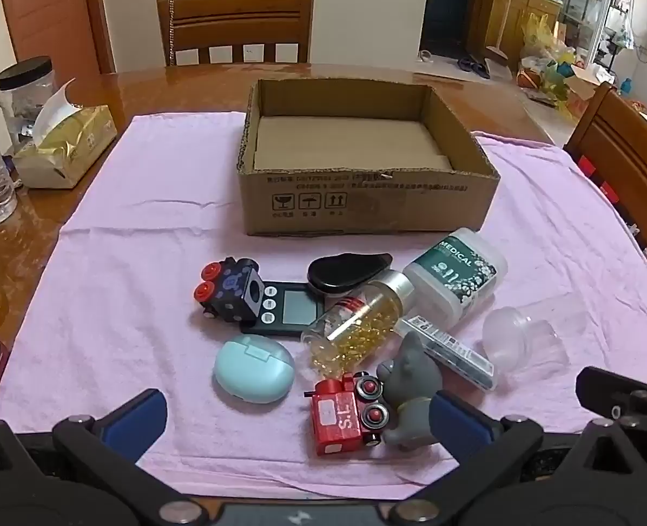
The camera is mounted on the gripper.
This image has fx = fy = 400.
**Which one is closer to the lens, the point at 100,301 or the point at 495,166, in this image?
A. the point at 495,166 B. the point at 100,301**
B. the point at 100,301

**Which one is closer to the lens, the point at 567,105 or the point at 377,111, in this image?
A. the point at 567,105 B. the point at 377,111**
B. the point at 377,111

**Which one is closer to the lens, the point at 389,348 or the point at 385,146, in this image?
A. the point at 389,348 B. the point at 385,146**
A. the point at 389,348

**What's the camera depth reading for the point at 176,413?
A. 12.3 centimeters B. 26.3 centimeters**
B. 26.3 centimeters

